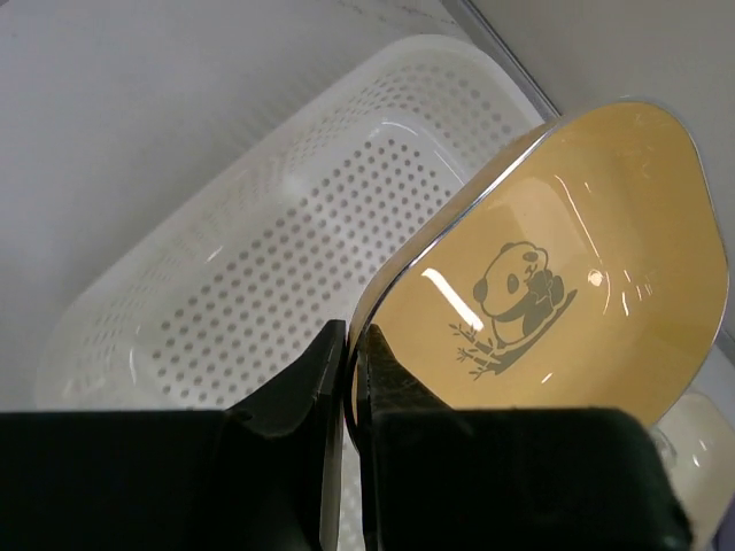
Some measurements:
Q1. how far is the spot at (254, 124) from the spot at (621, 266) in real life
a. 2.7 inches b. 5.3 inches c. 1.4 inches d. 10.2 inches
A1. d. 10.2 inches

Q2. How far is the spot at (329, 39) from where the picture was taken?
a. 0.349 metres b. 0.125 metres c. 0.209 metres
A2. a. 0.349 metres

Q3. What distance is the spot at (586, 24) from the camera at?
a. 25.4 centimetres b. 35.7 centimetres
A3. b. 35.7 centimetres

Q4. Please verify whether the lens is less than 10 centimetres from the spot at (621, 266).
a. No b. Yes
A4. a. No

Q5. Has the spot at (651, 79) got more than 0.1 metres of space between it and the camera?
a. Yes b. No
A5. a. Yes

